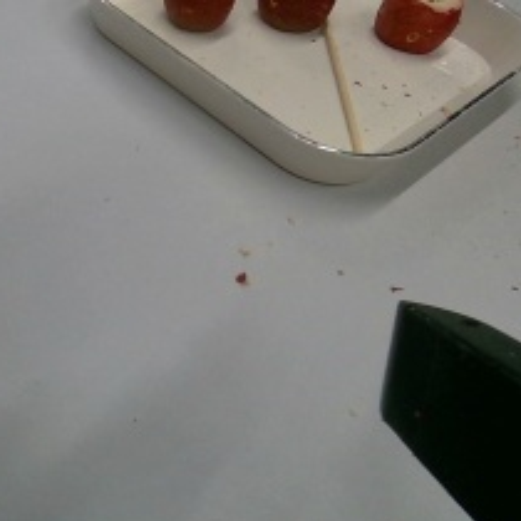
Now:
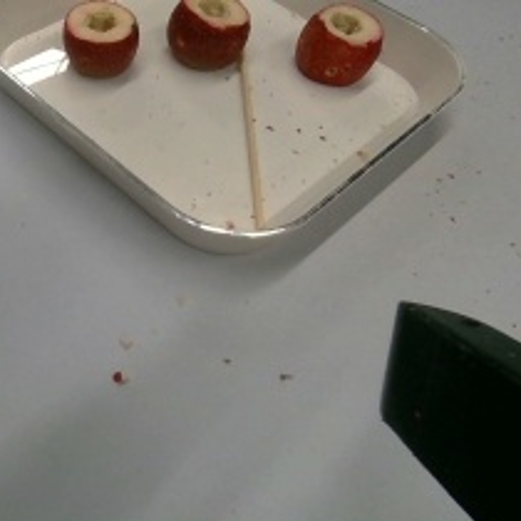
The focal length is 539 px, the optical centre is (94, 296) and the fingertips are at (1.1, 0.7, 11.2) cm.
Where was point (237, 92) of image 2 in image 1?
[324, 52]
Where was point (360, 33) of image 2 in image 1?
[442, 2]
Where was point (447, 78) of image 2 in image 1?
out of view
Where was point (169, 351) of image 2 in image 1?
[285, 261]
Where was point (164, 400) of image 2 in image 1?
[286, 302]
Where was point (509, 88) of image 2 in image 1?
out of view
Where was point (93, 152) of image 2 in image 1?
[202, 80]
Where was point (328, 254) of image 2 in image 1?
[423, 190]
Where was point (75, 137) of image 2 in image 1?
[185, 66]
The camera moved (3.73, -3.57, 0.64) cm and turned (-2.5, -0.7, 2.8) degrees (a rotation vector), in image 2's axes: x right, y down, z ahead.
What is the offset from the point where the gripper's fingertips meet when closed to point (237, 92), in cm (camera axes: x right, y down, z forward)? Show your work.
Same point in image 1: (324, 52)
Lens distortion: small
Without the rotation = (324, 52) rotated by (2.5, 0.7, -2.8) degrees = (324, 10)
Disparity in x = 324 − 237 = 87 px
Pixels from centre = 324 − 94 = 230 px
Depth = (focal length × move right − pixels from centre × move ahead) / disparity = (539 × 3.73 − 230 × 0.64) / 87 = (2010.47 − 147.2) / 87 = 1863.27 / 87 = 21.4 cm
Right of the camera = (x − centre x) × depth / focal length = (237 − 94) × 21.4 / 539 = 5.7 cm
Down from the camera = (y − centre y) × depth / focal length = (92 − 296) × 21.4 / 539 = -8.1 cm
From the fingertips = (right, down, depth) − fingertips = (5.7, -8.1, 21.4) − (1.1, 0.7, 11.2) = (4.6, -8.8, 10.2) cm
Between the fingers? no
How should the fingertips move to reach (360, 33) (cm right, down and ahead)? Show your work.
Same point in image 1: (442, 2)
Lens distortion: small
Without the rotation = (442, 2) rotated by (2.5, 0.7, -2.8) degrees = (445, -49)
Disparity in x = 445 − 360 = 85 px
Pixels from centre = 445 − 94 = 351 px
Depth = (focal length × move right − pixels from centre × move ahead) / disparity = (539 × 3.73 − 351 × 0.64) / 85 = (2010.47 − 224.64) / 85 = 1785.83 / 85 = 21.0 cm
Right of the camera ≈ 10.6 cm
Down from the camera ≈ -10.3 cm
From the fingertips = (right, down, depth) − fingertips = (10.6, -10.3, 21.0) − (1.1, 0.7, 11.2) = (9.5, -11.0, 9.8) cm
Between the fingers? no
